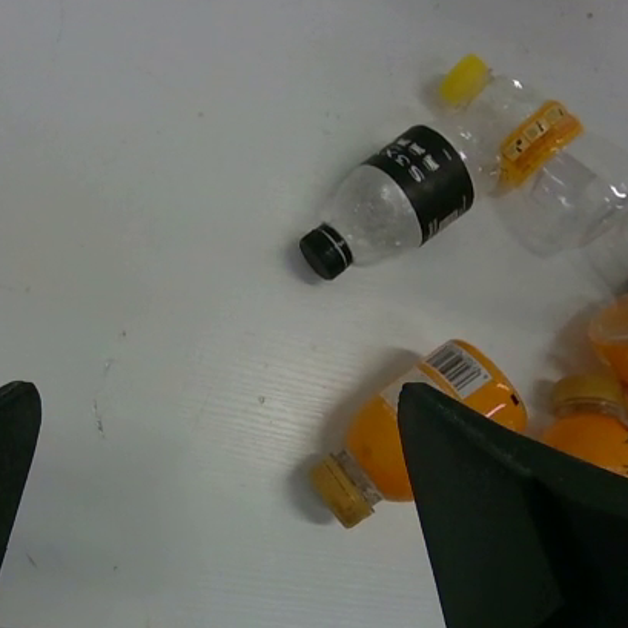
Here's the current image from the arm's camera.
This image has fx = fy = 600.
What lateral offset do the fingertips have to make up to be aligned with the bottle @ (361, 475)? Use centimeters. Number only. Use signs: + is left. -7.1
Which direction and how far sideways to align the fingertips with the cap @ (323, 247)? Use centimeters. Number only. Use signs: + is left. -5.5
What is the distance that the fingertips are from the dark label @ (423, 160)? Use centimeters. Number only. 25.3
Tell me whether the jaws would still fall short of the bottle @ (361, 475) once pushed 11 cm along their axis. No.
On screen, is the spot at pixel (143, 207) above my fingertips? Yes.
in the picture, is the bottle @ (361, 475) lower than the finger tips Yes.
